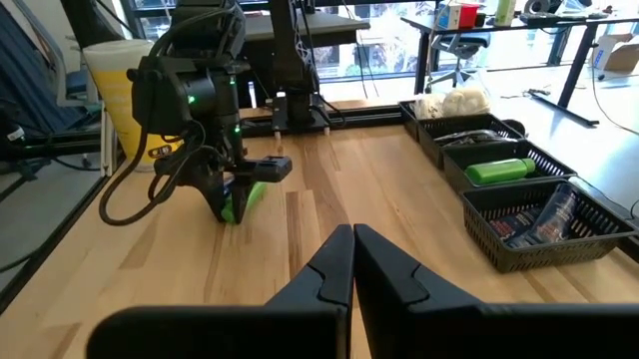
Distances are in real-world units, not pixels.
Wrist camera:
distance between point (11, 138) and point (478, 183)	87.3 cm
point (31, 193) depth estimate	204.4 cm
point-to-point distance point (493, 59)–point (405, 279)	422.6 cm
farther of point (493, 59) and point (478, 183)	Point (493, 59)
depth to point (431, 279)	6.7 cm
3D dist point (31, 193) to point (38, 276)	224.7 cm
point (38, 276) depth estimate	39.3 cm
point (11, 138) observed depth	64.5 cm
